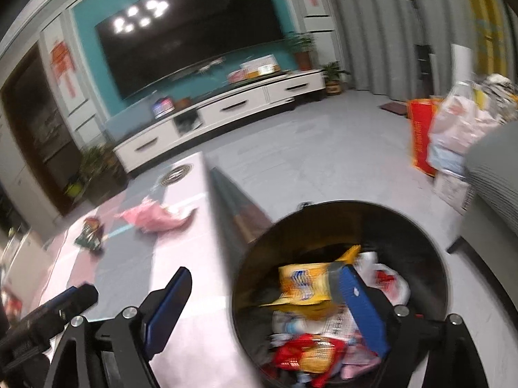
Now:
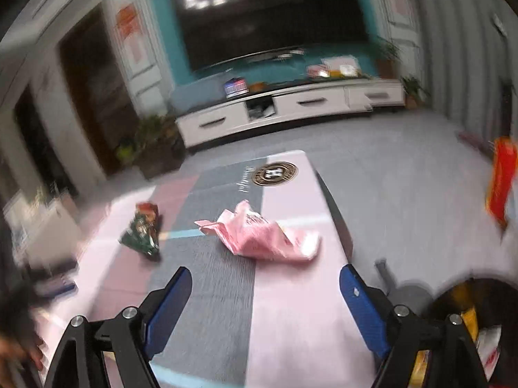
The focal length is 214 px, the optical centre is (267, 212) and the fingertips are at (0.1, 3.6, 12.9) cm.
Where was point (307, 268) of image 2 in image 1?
[186, 229]
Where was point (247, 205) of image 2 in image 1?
[149, 199]
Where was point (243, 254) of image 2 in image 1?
[148, 231]
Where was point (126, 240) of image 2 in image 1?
[78, 243]
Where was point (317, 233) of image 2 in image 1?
[193, 205]
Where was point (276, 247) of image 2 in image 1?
[158, 216]
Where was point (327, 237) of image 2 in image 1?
[201, 207]
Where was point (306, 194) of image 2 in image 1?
[194, 183]
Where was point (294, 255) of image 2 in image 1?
[172, 222]
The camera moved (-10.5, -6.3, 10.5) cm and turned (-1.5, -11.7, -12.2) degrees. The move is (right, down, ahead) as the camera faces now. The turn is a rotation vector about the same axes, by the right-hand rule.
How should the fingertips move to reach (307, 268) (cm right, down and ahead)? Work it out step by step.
Same point in image 1: (186, 229)
Lens distortion: too large to triangulate
Depth ≈ 22.4 cm
Right of the camera ≈ 4.3 cm
Down from the camera ≈ 6.2 cm
From the fingertips = (right, down, depth) − fingertips = (4.3, 6.2, 22.4) − (0.1, 3.6, 12.9) = (4.2, 2.6, 9.5) cm
Would closing now pinch that exact spot? no
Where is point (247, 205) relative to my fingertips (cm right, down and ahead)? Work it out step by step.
Same point in image 1: (149, 199)
Lens distortion: too large to triangulate
Depth ≈ 26.3 cm
Right of the camera = (x − centre x) × depth / focal length = (247 − 267) × 26.3 / 214 = -2.5 cm
Down from the camera = (y − centre y) × depth / focal length = (205 − 212) × 26.3 / 214 = -0.9 cm
From the fingertips = (right, down, depth) − fingertips = (-2.5, -0.9, 26.3) − (0.1, 3.6, 12.9) = (-2.6, -4.5, 13.4) cm
Would closing now pinch that exact spot? no
